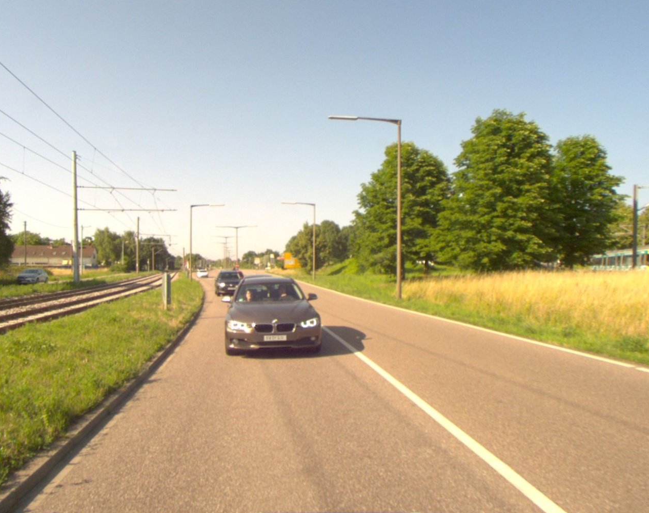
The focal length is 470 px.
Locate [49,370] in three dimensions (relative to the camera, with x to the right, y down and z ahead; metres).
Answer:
(-3.88, 1.60, 6.03)

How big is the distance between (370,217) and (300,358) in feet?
96.0

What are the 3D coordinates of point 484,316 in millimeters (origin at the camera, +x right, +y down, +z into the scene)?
(4977, 1950, 15752)

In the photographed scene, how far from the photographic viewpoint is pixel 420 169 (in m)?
37.2

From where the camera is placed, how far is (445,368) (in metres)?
8.07

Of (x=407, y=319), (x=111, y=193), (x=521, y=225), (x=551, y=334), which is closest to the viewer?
(x=551, y=334)

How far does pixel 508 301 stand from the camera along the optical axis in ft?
54.7

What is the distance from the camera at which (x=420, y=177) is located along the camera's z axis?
35.6 metres

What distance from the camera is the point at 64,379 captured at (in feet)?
18.8

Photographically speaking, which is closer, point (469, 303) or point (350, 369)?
point (350, 369)

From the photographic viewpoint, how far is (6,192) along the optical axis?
3506 centimetres

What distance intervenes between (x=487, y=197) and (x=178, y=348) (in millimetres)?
23244

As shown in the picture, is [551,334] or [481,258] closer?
[551,334]

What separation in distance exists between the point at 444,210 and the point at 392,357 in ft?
92.2

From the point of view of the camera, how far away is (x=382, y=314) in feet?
57.9

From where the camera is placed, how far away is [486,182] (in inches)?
1133

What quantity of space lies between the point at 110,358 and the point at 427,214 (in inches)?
1237

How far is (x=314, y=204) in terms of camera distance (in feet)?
173

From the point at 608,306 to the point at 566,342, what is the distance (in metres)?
4.36

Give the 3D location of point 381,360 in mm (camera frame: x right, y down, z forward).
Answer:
(990, 1921, 8683)

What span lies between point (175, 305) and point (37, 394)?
12422mm

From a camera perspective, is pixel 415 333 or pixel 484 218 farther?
pixel 484 218

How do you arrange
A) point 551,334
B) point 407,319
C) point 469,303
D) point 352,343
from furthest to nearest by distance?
1. point 469,303
2. point 407,319
3. point 551,334
4. point 352,343
